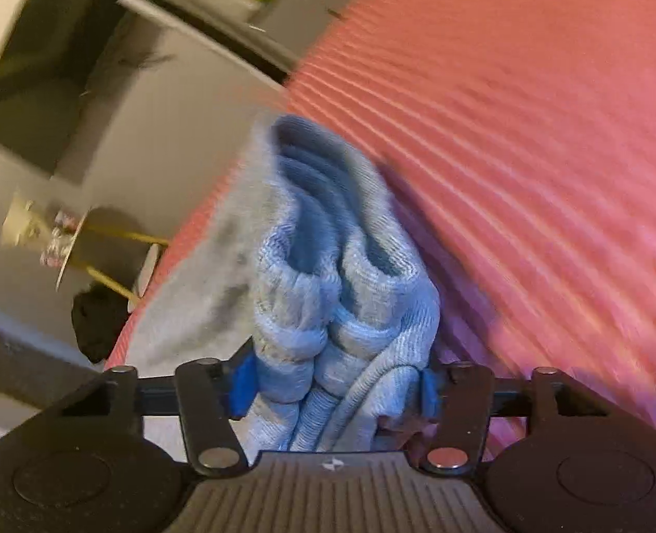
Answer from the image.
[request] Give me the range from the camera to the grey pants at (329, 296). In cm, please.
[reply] Looks like 12.3 cm.
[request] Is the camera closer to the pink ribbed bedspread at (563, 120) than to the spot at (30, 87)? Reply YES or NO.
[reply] YES
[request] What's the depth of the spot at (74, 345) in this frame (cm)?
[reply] 239.8 cm or so.
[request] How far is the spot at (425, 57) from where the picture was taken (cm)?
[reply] 25.6 cm.
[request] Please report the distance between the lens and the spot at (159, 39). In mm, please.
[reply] Approximately 1424 mm.
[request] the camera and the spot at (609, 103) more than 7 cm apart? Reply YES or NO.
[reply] YES
